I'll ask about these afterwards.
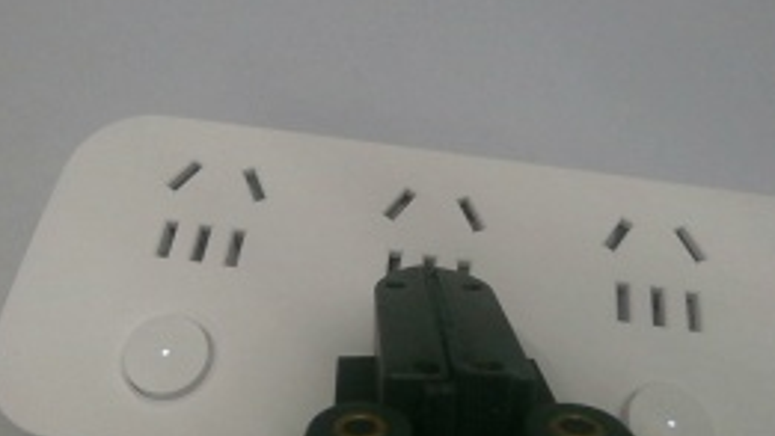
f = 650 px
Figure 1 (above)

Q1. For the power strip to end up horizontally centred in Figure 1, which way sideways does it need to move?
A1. Left

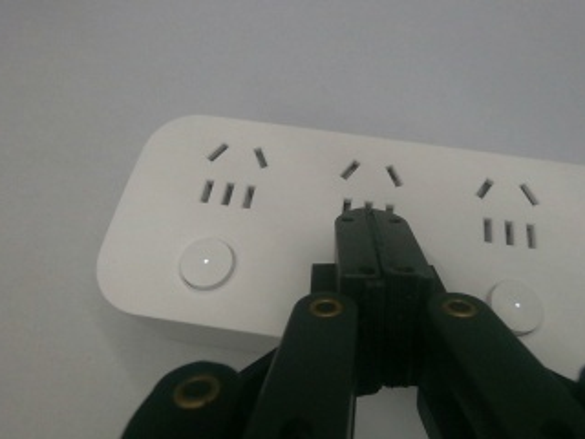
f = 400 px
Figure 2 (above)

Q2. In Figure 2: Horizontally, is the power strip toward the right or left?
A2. Right

